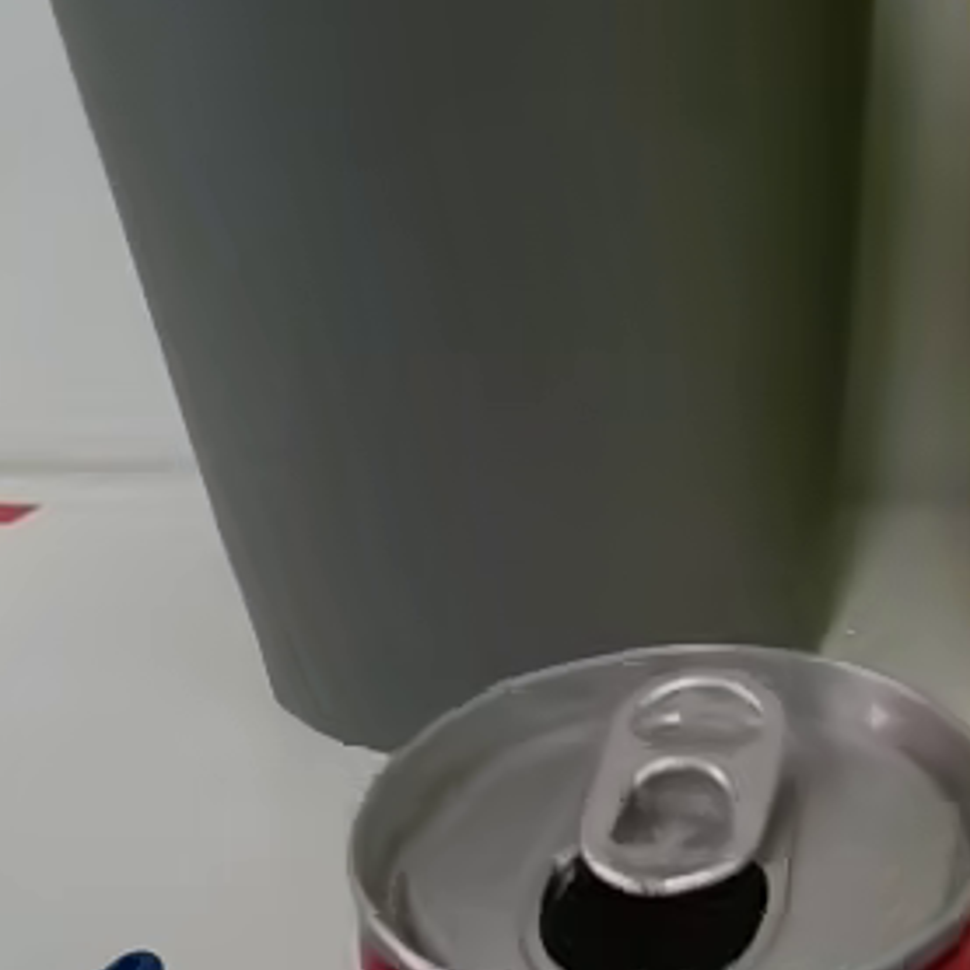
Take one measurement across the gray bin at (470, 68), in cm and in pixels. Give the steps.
Actual size ≈ 16.5 cm
Edge pixels: (116, 194), (868, 10)
Size in pixels = √((868 - 116)² + (194 - 10)²) = 774 px
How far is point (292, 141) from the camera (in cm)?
25.4
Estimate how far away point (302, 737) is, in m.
0.339
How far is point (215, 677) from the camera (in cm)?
37.3
